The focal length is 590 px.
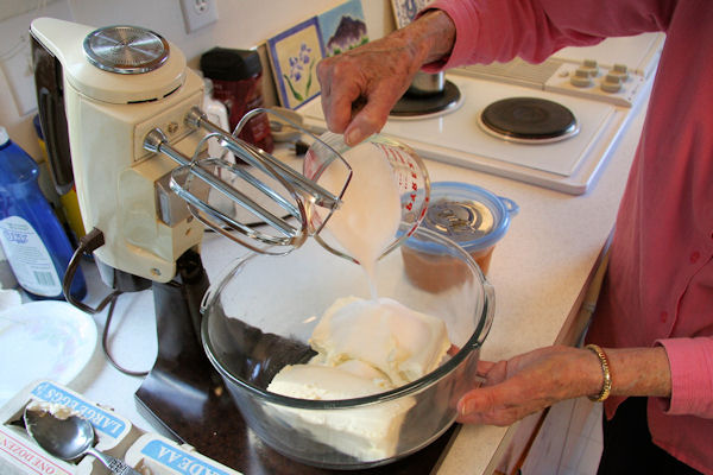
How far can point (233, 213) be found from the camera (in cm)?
100

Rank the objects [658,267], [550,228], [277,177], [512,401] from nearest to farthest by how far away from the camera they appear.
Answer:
[277,177] < [512,401] < [658,267] < [550,228]

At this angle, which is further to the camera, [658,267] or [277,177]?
[658,267]

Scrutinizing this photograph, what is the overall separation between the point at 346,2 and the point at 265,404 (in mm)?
1164

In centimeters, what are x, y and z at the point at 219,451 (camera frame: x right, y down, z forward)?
(-16, 25, 68)

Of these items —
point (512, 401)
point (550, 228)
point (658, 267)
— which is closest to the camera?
point (512, 401)

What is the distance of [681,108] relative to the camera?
2.56ft

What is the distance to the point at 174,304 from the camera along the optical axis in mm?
709

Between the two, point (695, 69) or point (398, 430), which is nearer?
point (398, 430)

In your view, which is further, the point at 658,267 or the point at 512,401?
the point at 658,267

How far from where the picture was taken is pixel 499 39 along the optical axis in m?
0.98

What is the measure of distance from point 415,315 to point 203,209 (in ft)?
1.01

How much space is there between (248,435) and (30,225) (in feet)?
1.41

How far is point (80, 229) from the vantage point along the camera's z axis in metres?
0.93

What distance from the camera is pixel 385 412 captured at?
0.59m

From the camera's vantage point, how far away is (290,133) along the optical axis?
127 centimetres

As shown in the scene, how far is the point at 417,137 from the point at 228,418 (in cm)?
76

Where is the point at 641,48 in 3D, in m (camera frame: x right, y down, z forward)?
(0.81, -0.54, 1.67)

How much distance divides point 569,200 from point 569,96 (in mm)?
441

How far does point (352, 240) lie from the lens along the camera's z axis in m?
0.70

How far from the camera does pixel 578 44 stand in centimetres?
102

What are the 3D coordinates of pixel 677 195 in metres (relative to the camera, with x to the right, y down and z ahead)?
(0.43, -0.06, 0.79)

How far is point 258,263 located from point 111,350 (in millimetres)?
242
